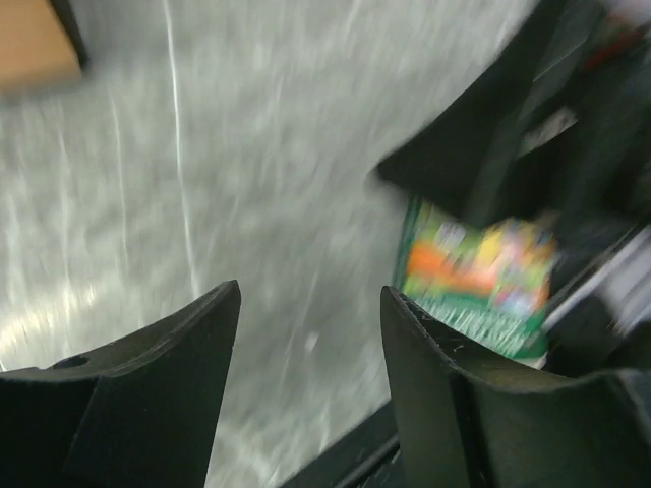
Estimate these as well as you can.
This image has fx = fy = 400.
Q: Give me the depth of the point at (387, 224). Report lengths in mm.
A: I'd say 343 millimeters.
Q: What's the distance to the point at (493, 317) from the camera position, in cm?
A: About 33.0 centimeters.
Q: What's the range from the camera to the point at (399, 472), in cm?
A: Approximately 30.7 centimeters.
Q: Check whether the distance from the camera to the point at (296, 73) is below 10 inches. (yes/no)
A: no
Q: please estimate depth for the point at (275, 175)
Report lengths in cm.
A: Its depth is about 31.6 centimeters.
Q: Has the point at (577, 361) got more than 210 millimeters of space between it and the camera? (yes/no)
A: yes
